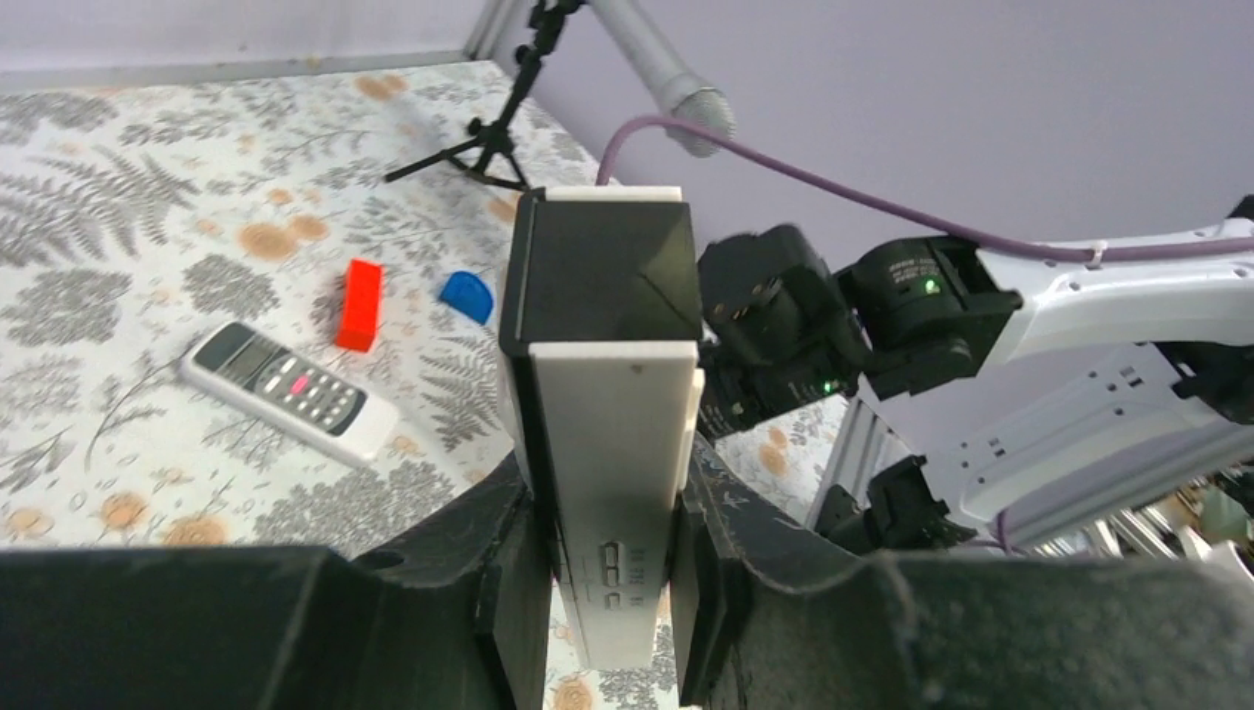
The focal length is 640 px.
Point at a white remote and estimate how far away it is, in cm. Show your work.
Pixel: (268, 380)
Edges: (199, 343), (383, 443)
Size in the image = sqrt((383 - 199)^2 + (443 - 343)^2) = 209 px
Physical size ≈ 13.2 cm
Depth = focal length * physical size / size in the image = 640 * 13.2 / 209 = 40.4 cm
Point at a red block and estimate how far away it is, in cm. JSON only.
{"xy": [363, 280], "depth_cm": 50.3}
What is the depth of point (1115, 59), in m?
0.634
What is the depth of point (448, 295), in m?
0.568
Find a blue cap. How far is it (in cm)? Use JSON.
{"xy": [468, 295], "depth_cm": 57.3}
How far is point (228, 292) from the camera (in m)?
0.458
